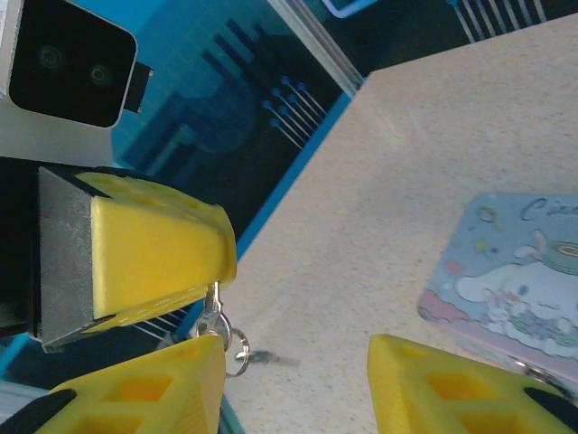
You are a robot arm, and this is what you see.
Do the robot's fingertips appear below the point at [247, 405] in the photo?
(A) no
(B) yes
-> (A) no
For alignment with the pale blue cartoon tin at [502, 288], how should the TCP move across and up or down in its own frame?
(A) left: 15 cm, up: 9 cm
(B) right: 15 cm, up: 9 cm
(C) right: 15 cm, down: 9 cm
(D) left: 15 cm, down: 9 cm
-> (C) right: 15 cm, down: 9 cm
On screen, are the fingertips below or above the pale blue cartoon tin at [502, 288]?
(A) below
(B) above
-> (A) below
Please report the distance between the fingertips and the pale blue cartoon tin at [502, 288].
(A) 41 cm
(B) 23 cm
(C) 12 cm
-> (B) 23 cm
